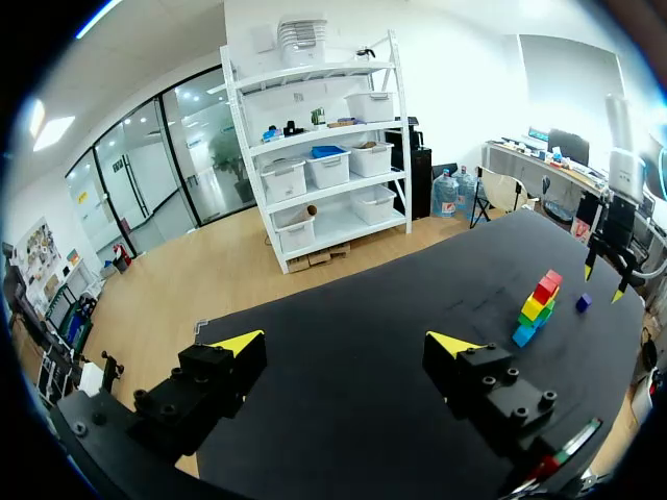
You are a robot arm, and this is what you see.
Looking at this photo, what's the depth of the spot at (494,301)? 366 millimeters
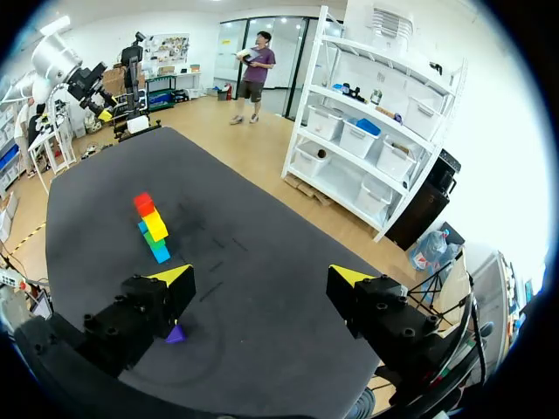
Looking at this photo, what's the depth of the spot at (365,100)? 1233 millimeters
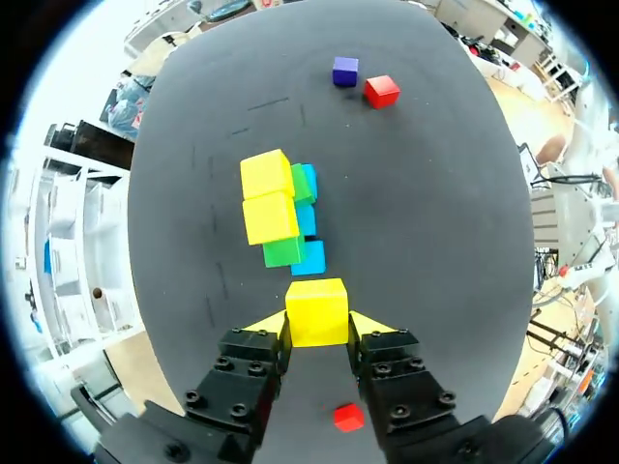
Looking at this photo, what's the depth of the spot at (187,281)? 231 millimeters
